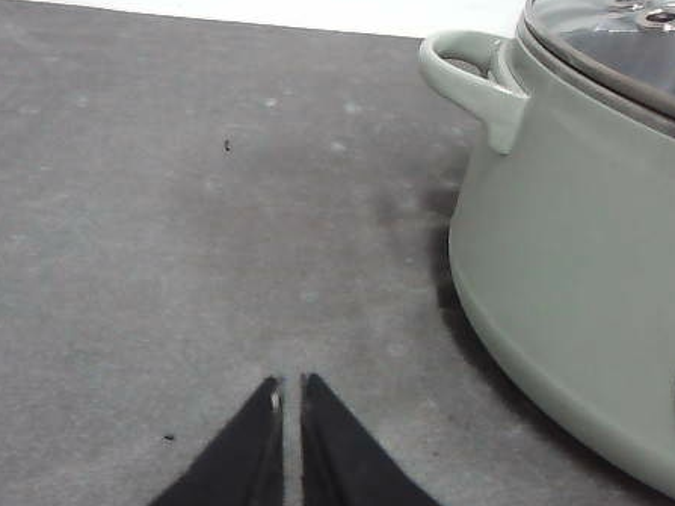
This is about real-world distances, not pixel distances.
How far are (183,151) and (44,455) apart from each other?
24.8cm

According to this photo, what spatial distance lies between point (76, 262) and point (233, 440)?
26.2cm

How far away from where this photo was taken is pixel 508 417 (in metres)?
0.289

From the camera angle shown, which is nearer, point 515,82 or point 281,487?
point 281,487

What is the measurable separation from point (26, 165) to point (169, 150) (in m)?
0.089

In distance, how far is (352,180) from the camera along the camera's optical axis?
44.4 centimetres

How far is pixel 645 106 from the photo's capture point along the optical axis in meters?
0.212

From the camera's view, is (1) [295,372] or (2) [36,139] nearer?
(1) [295,372]

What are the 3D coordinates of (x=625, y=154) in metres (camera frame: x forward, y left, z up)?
(0.217, -0.089, 0.031)

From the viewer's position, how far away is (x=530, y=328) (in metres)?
0.264

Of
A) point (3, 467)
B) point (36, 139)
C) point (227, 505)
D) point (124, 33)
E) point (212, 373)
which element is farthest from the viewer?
point (124, 33)

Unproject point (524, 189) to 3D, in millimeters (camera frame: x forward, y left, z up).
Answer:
(260, -70, 24)

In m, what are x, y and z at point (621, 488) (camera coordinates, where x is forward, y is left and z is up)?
(0.267, -0.106, -0.088)

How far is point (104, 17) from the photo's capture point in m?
0.667

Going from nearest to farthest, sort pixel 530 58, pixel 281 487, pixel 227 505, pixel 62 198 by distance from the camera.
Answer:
pixel 227 505
pixel 281 487
pixel 530 58
pixel 62 198

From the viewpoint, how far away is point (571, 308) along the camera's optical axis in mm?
245

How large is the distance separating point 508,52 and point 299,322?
0.150 m

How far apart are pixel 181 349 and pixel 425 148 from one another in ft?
0.877

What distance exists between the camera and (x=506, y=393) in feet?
0.984

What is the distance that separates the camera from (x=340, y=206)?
415 millimetres

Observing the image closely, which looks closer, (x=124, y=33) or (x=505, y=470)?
(x=505, y=470)

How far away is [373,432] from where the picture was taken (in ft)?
0.893

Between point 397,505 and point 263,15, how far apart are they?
0.681 m
